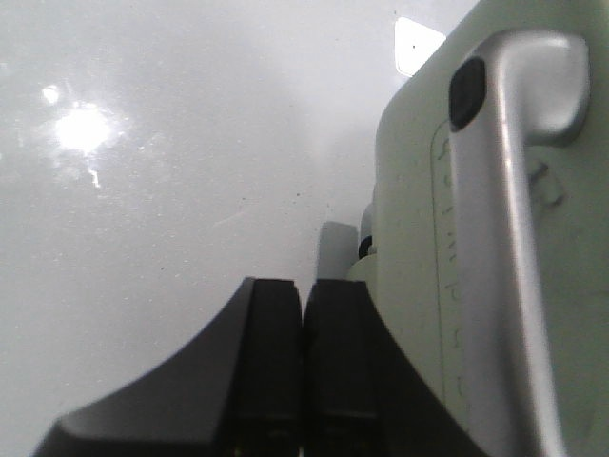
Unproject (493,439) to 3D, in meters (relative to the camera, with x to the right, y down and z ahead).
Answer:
(0.047, 0.057, 0.118)

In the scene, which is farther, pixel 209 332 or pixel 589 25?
pixel 589 25

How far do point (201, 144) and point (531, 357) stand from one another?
0.863 feet

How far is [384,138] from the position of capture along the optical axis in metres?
0.228

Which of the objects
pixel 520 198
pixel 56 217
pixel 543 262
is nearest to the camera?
pixel 520 198

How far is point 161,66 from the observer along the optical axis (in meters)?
0.334

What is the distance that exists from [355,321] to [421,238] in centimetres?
9.9

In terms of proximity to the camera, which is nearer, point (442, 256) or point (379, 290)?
point (442, 256)

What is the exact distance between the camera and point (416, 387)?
7.9 centimetres

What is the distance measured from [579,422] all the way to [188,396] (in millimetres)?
116

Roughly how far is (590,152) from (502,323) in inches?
2.26

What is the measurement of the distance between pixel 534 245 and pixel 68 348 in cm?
24.0

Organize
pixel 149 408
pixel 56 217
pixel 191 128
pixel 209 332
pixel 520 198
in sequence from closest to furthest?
1. pixel 149 408
2. pixel 209 332
3. pixel 520 198
4. pixel 56 217
5. pixel 191 128

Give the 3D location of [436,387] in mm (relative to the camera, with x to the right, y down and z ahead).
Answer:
(47, 63, 168)

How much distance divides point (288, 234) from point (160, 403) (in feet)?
0.895

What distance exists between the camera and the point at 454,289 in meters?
0.165

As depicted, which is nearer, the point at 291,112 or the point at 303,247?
the point at 303,247

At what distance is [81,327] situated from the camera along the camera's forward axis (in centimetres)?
26.3

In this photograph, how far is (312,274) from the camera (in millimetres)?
338

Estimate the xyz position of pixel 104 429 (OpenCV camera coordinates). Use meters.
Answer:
(-0.026, 0.029, 0.062)

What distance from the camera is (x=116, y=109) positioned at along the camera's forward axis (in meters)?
0.308

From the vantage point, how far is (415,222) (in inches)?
7.64

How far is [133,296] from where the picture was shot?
280 mm
